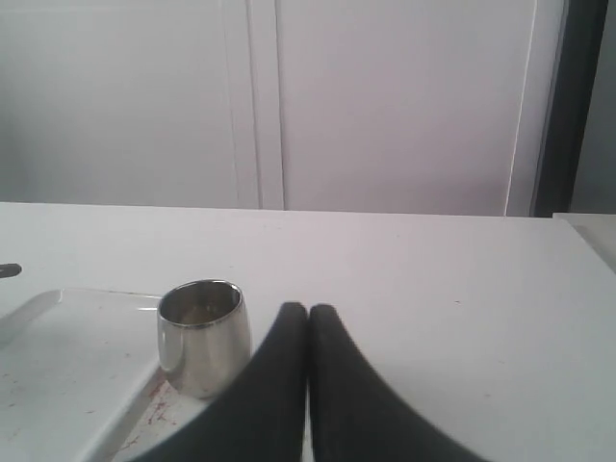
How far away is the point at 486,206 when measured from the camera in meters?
1.051

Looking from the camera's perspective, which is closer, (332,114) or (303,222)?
(303,222)

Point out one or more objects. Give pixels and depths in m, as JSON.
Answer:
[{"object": "cup", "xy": [202, 336], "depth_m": 0.358}]

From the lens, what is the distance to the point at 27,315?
519 millimetres

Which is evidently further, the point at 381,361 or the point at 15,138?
the point at 15,138

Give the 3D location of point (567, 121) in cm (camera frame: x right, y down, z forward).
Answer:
(52.3, -17.3, 95.8)

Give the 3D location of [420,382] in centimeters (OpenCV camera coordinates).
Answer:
(9.9, 15.1, 41.4)

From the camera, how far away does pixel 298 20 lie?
0.972m

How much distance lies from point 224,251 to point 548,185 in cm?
72.7

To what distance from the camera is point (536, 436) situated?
357 mm

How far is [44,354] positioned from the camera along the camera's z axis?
455 mm

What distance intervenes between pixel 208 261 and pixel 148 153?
2.026 feet

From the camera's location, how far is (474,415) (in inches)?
14.86

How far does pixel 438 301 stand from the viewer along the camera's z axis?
53.2cm

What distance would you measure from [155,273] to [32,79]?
81.0cm

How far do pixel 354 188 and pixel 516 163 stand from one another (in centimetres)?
34.4

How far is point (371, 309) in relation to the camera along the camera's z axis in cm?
51.4

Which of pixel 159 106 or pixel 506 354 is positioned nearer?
pixel 506 354
